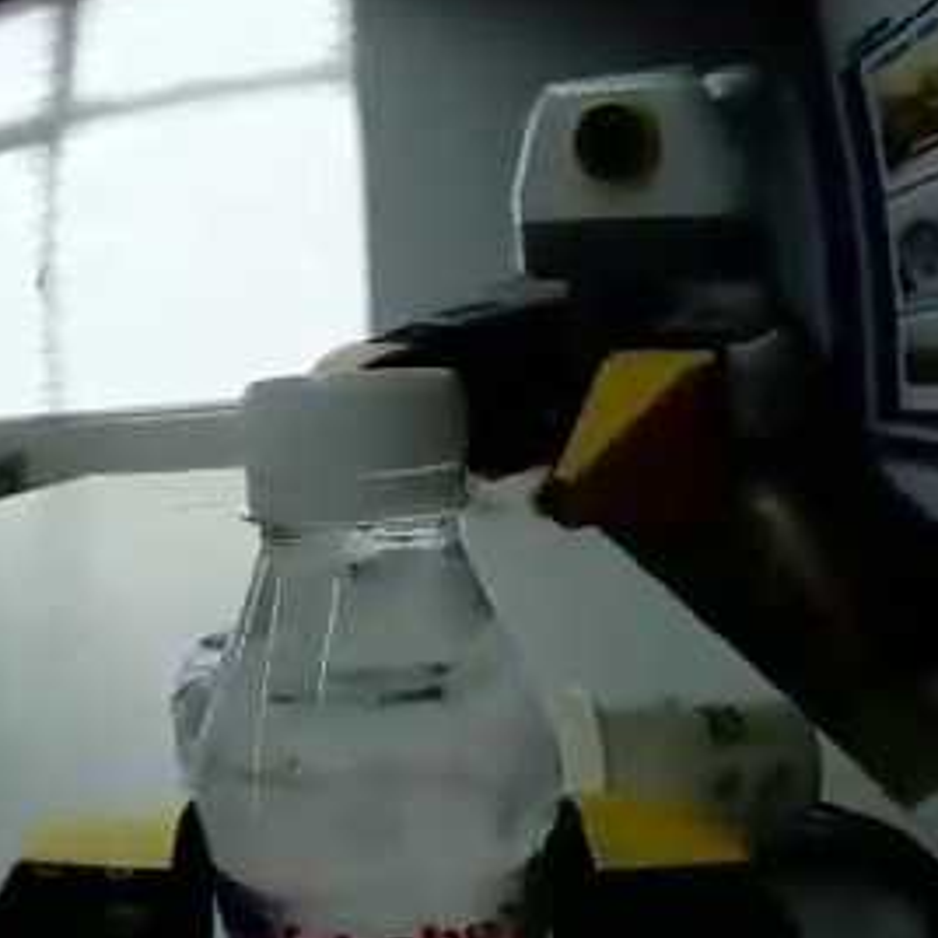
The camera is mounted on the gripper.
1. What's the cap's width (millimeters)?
Looks like 17 mm.
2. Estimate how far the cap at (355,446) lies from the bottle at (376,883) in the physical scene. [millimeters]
Straight line: 53 mm.
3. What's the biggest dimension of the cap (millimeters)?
Around 27 mm, longest side.
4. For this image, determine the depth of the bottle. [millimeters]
Roughly 79 mm from the viewpoint.
